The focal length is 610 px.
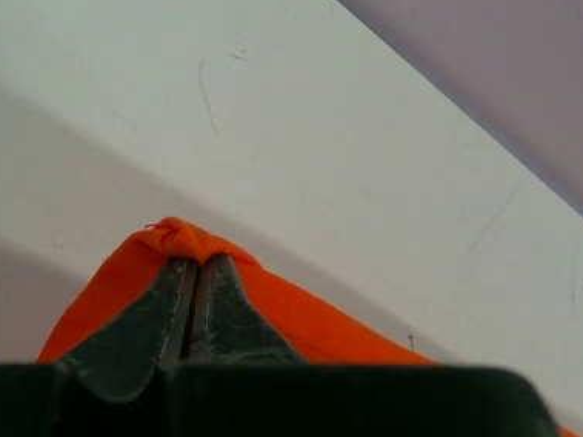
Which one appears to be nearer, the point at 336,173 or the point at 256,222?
the point at 256,222

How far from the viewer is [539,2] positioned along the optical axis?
35.7 cm

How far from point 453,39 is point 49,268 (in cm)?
29.0

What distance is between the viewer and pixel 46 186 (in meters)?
0.261

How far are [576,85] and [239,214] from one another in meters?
0.241

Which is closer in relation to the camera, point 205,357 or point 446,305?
point 205,357

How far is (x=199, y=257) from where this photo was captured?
13.9 cm

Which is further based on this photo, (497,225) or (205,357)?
(497,225)

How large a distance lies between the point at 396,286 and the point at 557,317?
16.3 cm

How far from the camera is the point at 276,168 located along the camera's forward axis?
338mm

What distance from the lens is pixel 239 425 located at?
0.032 meters

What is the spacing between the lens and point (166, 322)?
96 millimetres

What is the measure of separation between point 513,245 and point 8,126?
34.8 centimetres

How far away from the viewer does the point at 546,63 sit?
0.395 meters

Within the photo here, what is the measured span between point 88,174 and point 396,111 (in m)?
0.212

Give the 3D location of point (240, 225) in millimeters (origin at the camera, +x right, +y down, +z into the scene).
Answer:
(-27, 4, 319)

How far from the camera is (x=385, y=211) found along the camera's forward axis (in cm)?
38.1

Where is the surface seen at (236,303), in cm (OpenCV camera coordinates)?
(-1.0, 1.5, 10.6)

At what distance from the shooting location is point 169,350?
86mm

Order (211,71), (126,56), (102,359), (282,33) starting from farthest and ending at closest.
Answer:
(282,33) → (211,71) → (126,56) → (102,359)

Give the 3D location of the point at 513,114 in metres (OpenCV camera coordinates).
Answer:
(0.156, -0.074, 0.445)

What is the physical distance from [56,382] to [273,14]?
0.341 metres

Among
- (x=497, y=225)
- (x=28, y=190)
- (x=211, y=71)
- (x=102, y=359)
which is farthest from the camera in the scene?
(x=497, y=225)
